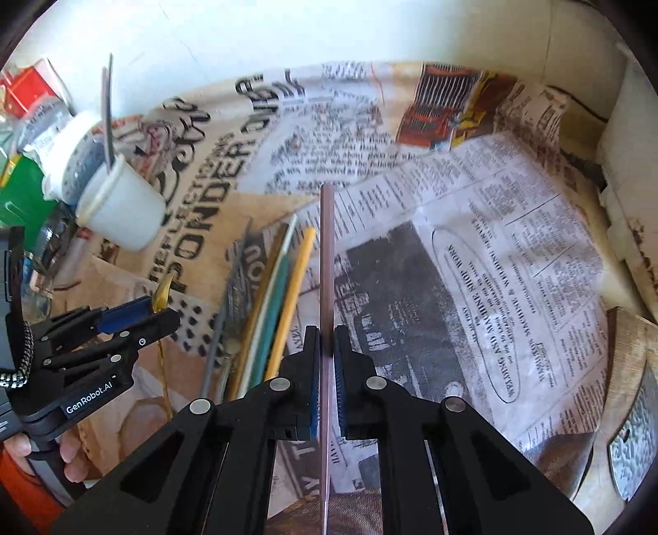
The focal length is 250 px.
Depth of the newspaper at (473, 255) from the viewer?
Measured from the camera, the newspaper at (473, 255) is 15.5 centimetres away.
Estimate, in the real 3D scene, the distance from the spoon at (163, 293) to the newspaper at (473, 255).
The vector from the spoon at (163, 293) to the newspaper at (473, 255) has a length of 24.2 centimetres.
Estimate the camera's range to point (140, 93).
The z-distance from the camera to point (140, 93) is 27.4 centimetres.
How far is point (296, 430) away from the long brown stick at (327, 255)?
Taking depth into account, point (296, 430) and the long brown stick at (327, 255) are 8.0 centimetres apart.
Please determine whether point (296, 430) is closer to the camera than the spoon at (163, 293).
yep
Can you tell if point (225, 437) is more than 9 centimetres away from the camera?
nope
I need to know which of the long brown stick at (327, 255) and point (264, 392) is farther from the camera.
Out of the long brown stick at (327, 255) and point (264, 392), the one further from the camera is the long brown stick at (327, 255).
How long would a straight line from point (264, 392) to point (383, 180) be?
distance from point (264, 392) to point (383, 180) is roughly 18.1 centimetres
